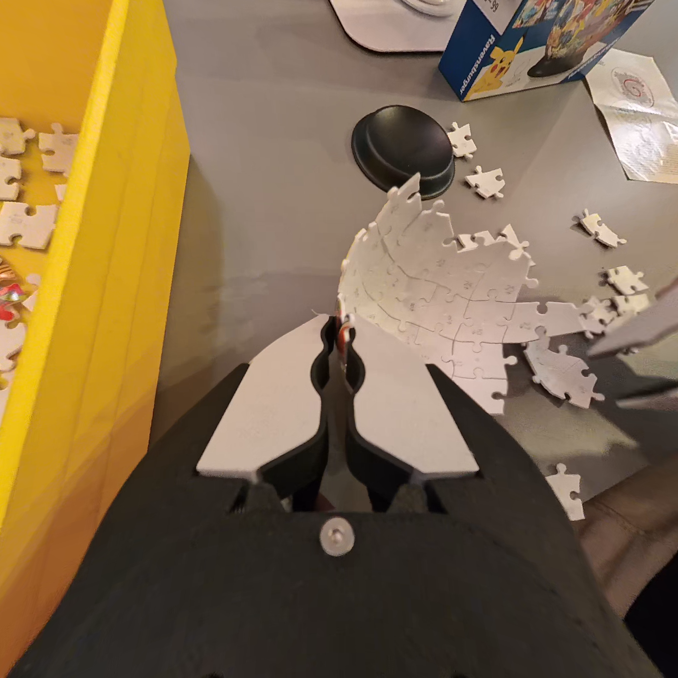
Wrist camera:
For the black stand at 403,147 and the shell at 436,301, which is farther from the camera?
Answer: The black stand is the farther one.
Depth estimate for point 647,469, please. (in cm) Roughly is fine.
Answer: Around 22 cm.
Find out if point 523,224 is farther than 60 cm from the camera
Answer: no
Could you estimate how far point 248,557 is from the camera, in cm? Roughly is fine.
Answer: Looks like 5 cm.
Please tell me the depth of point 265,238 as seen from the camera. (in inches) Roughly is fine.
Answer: 7 in from the camera.
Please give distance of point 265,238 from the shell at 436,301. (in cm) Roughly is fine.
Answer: 12 cm
